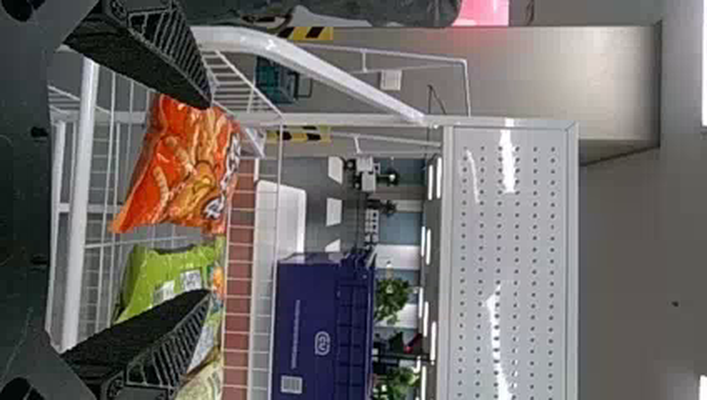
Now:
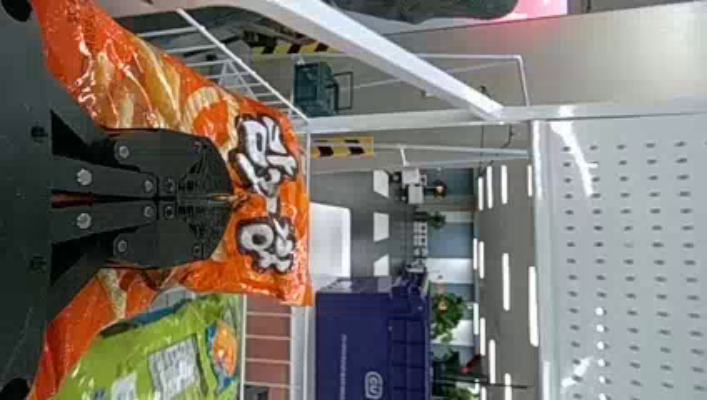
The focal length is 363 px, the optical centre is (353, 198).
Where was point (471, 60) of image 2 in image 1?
[422, 60]
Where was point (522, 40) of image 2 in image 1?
[469, 45]
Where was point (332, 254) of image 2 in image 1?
[289, 231]
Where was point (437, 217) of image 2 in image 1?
[389, 205]
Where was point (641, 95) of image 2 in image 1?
[562, 103]
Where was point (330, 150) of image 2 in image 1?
[289, 135]
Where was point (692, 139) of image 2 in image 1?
[542, 145]
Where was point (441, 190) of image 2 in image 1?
[393, 179]
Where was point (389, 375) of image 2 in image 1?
[336, 335]
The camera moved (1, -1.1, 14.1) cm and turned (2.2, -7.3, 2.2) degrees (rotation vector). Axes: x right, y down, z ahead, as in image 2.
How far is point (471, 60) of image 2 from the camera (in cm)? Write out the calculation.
In image 1: (422, 60)
Lens distortion: small
Without the rotation = (422, 60) rotated by (-2.2, 7.3, -2.2) degrees = (465, 68)
Shift in y = 68 − 60 = 8 px, too small to triangulate
Depth ≈ 194.7 cm
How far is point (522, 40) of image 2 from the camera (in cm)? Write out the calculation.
In image 1: (469, 45)
Lens distortion: small
Without the rotation = (469, 45) rotated by (-2.2, 7.3, -2.2) degrees = (514, 49)
Shift in y = 49 − 40 = 9 px, too small to triangulate
Depth ≈ 194.8 cm
